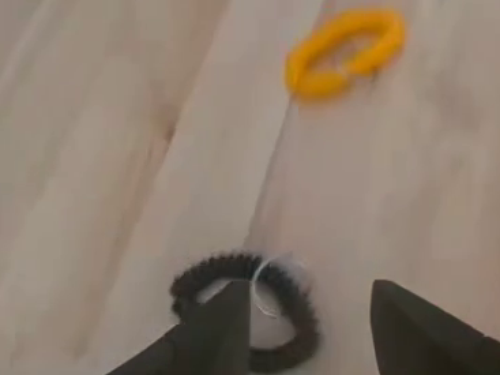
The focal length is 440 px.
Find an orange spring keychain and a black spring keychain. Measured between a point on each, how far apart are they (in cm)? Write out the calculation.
Orange spring keychain: pixel (311, 83), depth: about 19.8 cm
Black spring keychain: pixel (232, 266), depth: about 17.7 cm
Offset in the image plane: about 8.6 cm
Depth offset = 19.8 - 17.7 = 2.1 cm
Straight-line distance = sqrt(offset in the image plane^2 + depth offset^2) = sqrt(8.6^2 + 2.1^2) = 8.9 cm
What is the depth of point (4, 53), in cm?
20.8
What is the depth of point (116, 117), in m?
0.198
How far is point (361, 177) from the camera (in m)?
0.188
